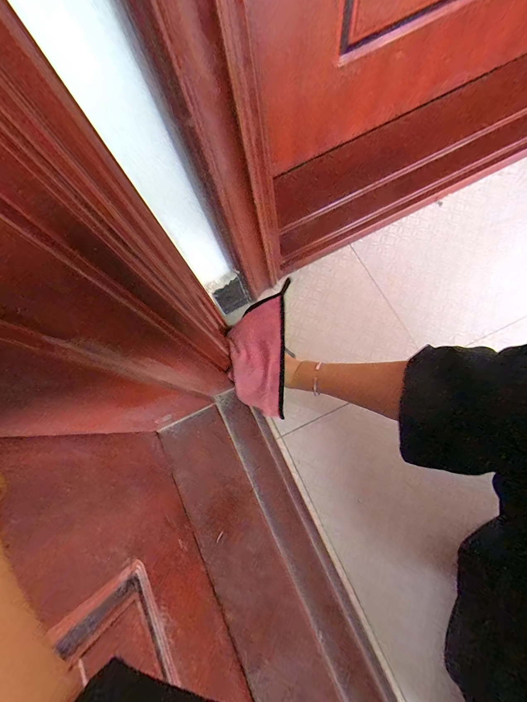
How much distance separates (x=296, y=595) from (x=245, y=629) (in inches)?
3.74

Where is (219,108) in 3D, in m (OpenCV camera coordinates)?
(-0.042, -0.231, 0.295)

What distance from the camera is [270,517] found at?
0.55 m

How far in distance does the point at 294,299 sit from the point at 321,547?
483 millimetres

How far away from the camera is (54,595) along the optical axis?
27.3 cm

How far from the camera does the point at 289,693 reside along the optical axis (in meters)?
0.47

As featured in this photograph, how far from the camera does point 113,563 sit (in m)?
0.34

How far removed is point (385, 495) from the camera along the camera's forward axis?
0.57 metres

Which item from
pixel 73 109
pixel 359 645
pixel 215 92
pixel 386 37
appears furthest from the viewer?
pixel 386 37

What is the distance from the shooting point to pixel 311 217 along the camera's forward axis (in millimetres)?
698

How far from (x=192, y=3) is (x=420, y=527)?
2.435ft

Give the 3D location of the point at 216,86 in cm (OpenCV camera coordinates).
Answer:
(-4.2, -23.6, 27.6)

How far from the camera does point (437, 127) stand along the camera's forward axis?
2.491ft

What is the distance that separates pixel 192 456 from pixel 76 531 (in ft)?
0.84

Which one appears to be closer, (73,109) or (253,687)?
(73,109)

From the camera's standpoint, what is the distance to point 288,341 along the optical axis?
67.7 cm

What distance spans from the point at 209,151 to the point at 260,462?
49.4 cm

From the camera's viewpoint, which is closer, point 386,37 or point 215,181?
point 215,181

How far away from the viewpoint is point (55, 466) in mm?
327

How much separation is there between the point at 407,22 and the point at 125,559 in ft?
3.09

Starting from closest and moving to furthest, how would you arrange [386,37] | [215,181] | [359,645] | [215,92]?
[215,92], [215,181], [359,645], [386,37]

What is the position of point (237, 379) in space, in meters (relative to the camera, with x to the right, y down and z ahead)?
(-0.043, 0.047, 0.503)

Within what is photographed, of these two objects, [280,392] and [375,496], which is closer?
[280,392]
